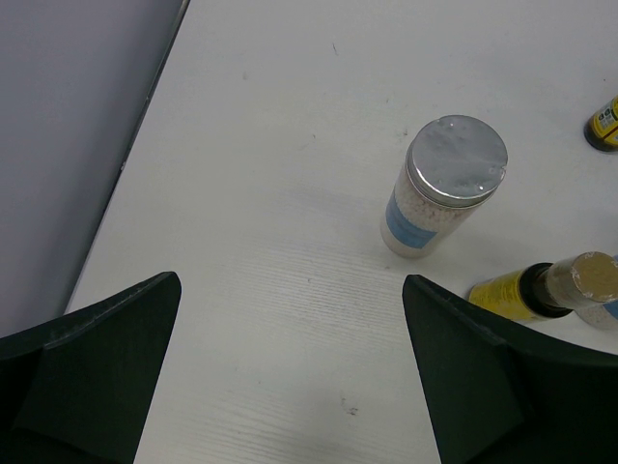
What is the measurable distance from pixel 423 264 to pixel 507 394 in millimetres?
287

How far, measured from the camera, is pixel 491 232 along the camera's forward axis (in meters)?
0.36

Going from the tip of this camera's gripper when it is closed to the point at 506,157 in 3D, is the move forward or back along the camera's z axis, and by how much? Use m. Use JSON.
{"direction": "forward", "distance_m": 0.067}

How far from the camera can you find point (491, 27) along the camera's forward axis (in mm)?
423

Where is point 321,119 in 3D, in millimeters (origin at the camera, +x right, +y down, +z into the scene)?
(18, -127, 403)

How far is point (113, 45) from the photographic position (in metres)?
0.42

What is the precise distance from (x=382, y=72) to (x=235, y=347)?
1.071ft

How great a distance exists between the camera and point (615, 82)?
1.288 ft

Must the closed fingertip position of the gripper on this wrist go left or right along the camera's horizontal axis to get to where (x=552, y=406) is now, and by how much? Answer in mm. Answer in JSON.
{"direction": "right", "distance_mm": 46}

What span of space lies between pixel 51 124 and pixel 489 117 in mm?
439

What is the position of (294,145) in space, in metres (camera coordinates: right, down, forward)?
(-0.010, -0.097, 0.395)

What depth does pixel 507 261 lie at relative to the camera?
347mm

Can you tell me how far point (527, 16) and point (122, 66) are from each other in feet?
1.53

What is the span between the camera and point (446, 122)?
224mm

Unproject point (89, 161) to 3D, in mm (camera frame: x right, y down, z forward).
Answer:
(-238, -85, 414)

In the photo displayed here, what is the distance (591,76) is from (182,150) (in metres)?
0.44

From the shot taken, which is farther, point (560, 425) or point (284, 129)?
point (284, 129)

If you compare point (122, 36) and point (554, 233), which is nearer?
point (554, 233)

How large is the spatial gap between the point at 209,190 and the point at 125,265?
110 millimetres

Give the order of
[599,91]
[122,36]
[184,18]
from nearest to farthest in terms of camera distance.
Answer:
[599,91] → [122,36] → [184,18]

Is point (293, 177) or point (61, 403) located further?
point (293, 177)

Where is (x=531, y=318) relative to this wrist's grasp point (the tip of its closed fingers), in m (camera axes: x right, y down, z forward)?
(0.155, 0.036, 0.097)

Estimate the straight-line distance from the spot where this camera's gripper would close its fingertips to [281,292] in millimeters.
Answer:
207

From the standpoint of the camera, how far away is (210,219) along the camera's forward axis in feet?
1.24

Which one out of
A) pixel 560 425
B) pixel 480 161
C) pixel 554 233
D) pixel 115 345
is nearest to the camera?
pixel 560 425

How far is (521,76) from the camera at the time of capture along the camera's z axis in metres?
0.40

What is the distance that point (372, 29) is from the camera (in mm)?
432
